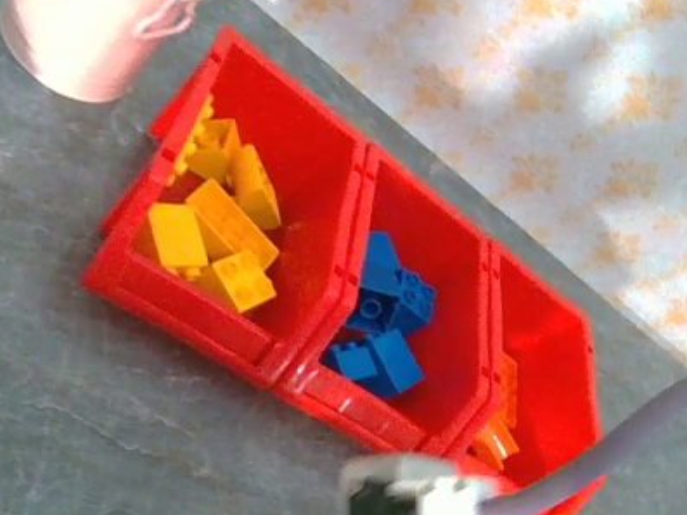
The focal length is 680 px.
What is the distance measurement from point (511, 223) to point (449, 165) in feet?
0.32

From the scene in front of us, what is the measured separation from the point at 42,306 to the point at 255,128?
0.622ft

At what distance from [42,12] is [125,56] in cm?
5.0

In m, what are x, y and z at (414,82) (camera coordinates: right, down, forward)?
(0.065, -0.165, 0.672)

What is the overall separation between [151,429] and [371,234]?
222 mm

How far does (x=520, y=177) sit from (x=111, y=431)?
0.54m

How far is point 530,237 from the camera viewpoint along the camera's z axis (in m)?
0.76

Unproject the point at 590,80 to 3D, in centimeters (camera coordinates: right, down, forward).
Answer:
(21.9, -15.8, 65.7)

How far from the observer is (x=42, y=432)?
0.991 ft

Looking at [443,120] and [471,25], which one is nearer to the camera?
[471,25]

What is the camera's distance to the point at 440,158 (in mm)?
699

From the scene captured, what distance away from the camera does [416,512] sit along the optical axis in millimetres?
189

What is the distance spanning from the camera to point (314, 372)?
0.38m

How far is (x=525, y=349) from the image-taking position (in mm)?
576

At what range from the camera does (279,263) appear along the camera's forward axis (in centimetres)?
42.9

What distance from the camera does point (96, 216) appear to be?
381 millimetres

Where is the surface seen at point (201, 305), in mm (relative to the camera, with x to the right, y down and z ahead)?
(-74, 25, 348)

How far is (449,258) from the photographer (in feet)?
1.68

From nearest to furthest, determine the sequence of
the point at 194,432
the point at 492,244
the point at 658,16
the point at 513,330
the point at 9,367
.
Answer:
the point at 9,367
the point at 194,432
the point at 492,244
the point at 513,330
the point at 658,16

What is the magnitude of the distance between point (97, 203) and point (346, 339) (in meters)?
0.18

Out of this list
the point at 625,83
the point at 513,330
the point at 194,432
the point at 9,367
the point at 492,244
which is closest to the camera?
the point at 9,367

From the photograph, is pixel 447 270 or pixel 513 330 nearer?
pixel 447 270

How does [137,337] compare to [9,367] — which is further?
[137,337]
